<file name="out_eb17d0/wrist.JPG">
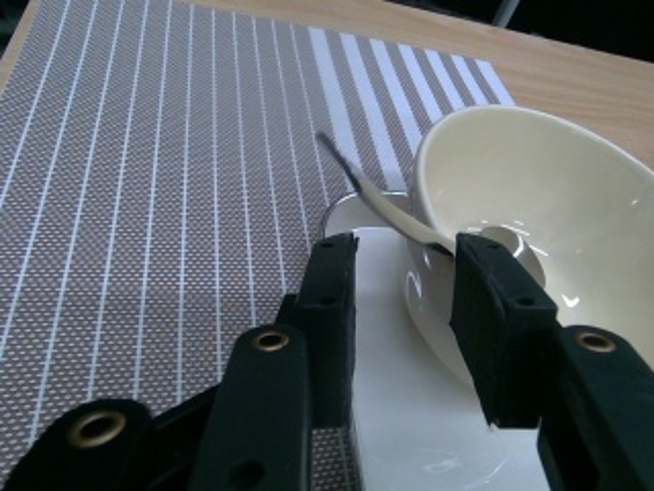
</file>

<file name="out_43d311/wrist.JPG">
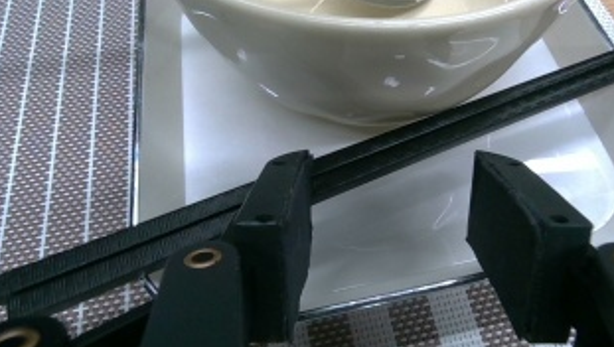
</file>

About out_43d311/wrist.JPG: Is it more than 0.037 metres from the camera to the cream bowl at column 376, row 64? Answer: yes
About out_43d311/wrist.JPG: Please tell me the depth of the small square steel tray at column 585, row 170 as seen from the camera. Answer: Estimated at 0.128 metres.
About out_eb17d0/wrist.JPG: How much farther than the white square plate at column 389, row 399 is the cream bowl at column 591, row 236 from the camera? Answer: Just about 0.029 metres.
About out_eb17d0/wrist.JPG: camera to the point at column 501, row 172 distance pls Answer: Roughly 0.188 metres from the viewpoint.
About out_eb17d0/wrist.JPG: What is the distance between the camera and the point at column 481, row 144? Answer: Roughly 0.177 metres.
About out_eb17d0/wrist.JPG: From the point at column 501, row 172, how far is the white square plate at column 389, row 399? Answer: Best guess: 0.107 metres.
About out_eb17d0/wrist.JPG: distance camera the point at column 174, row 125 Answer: 0.222 metres, roughly.
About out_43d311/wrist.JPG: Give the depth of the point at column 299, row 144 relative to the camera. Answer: 0.143 metres from the camera.
